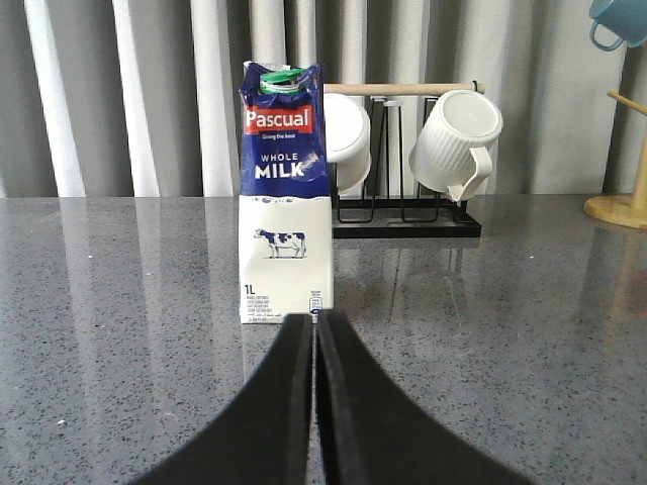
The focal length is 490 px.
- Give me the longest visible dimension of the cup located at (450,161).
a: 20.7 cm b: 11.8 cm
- b
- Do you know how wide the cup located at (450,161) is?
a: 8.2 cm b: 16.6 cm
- a
